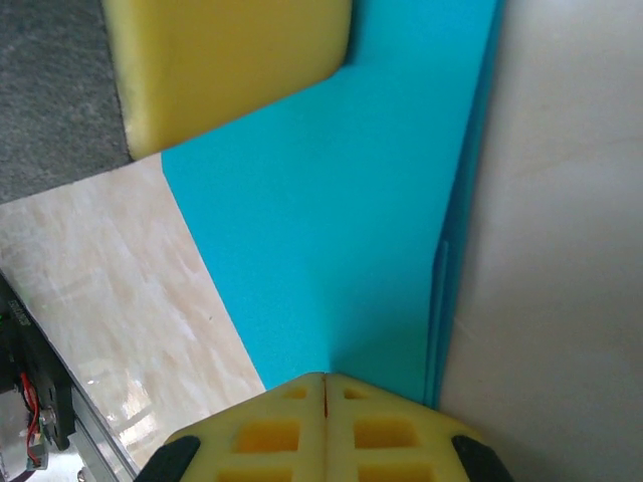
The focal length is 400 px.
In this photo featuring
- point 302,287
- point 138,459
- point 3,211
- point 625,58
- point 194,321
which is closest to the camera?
point 625,58

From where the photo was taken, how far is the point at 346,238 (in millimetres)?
82

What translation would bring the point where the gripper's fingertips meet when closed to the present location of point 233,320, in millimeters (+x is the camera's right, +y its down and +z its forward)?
(-27, -13, 24)

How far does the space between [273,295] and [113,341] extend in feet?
0.438

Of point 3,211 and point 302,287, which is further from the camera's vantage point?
point 3,211

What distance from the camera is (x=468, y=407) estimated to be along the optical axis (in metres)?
0.072

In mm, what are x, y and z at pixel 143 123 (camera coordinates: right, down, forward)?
(-24, -16, 53)

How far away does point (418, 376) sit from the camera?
3.01 inches

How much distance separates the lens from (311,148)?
8.3cm

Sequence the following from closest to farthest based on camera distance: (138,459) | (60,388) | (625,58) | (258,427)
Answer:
(625,58) → (258,427) → (138,459) → (60,388)

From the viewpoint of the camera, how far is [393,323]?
0.078 meters

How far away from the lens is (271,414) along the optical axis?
0.071 m

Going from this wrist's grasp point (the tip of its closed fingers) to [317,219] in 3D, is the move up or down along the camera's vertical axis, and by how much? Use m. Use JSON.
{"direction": "up", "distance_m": 0.041}

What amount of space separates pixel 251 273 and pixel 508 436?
6.9 cm

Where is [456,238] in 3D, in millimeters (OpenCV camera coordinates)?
(23, -1, 67)

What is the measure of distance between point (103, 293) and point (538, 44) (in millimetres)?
198

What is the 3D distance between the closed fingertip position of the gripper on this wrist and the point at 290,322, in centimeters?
1.9

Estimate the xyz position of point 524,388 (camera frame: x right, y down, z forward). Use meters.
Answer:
(0.034, 0.024, 0.065)

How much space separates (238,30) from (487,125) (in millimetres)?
39

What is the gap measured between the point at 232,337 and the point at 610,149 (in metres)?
0.103

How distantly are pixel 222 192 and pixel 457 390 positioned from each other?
7.5 centimetres

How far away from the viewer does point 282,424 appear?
2.78 inches

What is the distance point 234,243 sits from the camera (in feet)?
0.357

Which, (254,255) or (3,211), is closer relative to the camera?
(254,255)

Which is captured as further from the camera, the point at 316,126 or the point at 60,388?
the point at 60,388

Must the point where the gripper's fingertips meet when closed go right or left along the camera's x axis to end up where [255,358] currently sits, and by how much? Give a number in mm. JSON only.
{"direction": "left", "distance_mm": 19}

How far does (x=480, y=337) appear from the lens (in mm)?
68
